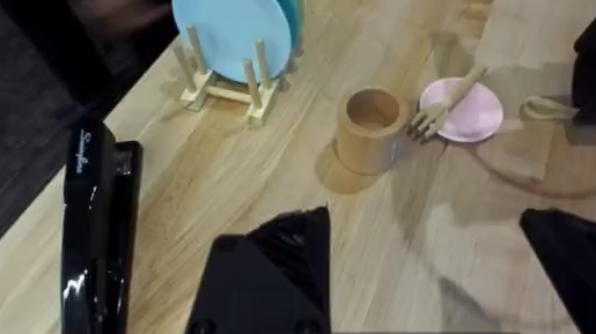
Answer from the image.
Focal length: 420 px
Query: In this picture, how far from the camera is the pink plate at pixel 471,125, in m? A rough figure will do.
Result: approximately 0.40 meters
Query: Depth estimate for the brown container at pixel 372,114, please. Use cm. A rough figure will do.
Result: approximately 38 centimeters
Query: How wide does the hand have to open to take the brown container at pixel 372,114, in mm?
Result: approximately 54 millimeters
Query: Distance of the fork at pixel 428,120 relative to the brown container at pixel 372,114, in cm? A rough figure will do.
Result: approximately 5 centimeters
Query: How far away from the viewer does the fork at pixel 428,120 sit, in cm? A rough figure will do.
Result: approximately 39 centimeters
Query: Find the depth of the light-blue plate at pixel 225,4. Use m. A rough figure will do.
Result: approximately 0.36 meters
